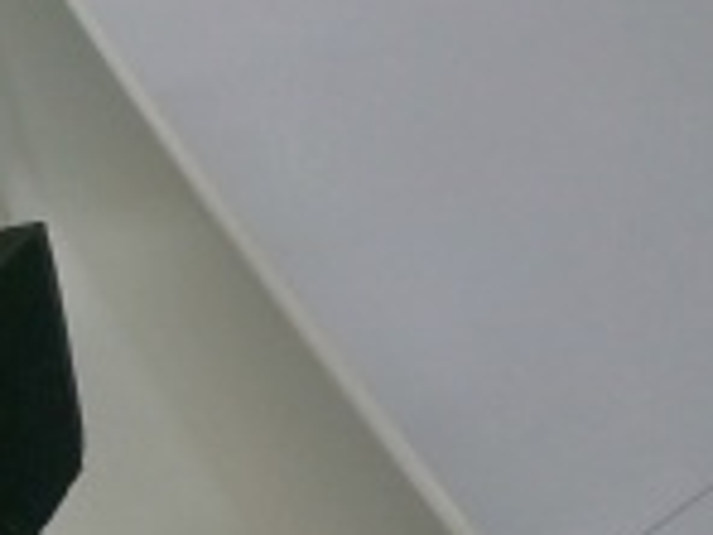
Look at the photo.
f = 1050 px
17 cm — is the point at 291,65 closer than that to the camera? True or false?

false

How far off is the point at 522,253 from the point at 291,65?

10.0 cm

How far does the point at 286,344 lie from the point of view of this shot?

16.5 cm

